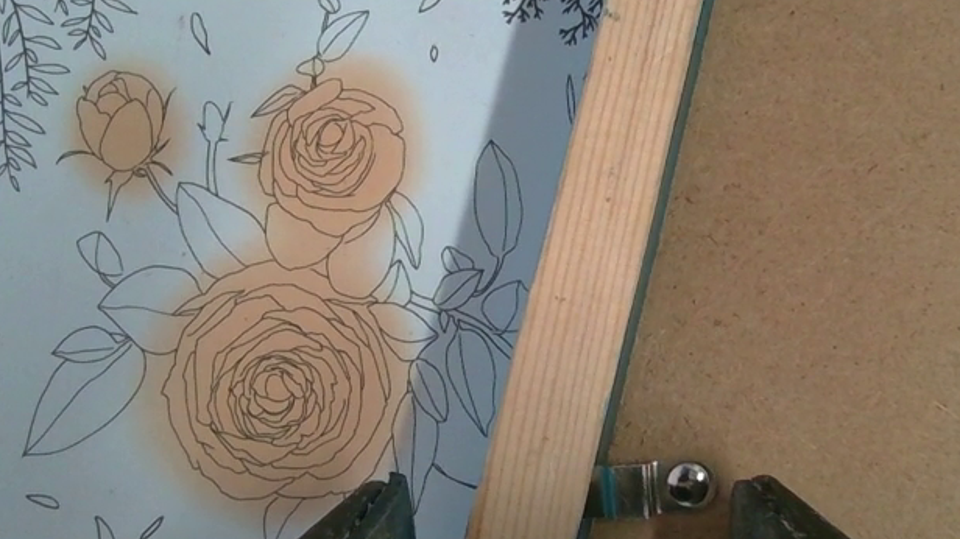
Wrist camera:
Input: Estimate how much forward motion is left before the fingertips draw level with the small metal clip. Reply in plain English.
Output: It's 0.6 centimeters.
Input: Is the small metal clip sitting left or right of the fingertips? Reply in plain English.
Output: The small metal clip? right.
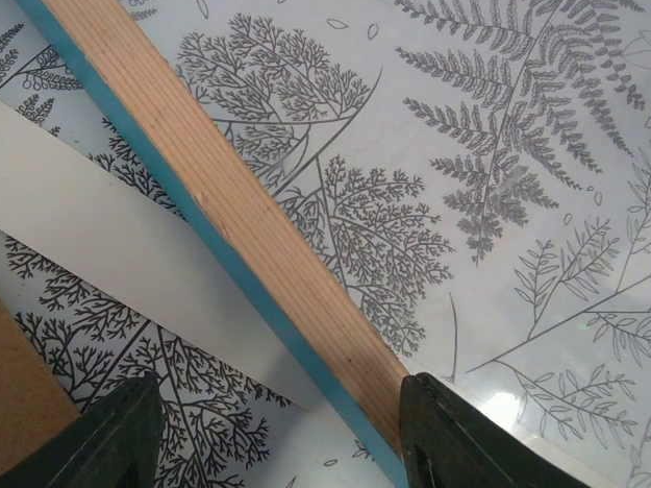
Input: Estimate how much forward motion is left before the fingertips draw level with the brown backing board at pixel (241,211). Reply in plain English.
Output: It's 3.0 centimeters.
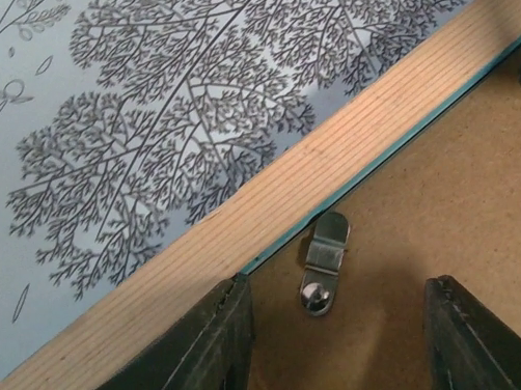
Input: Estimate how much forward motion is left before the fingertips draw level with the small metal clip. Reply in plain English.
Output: It's 0.9 centimeters.
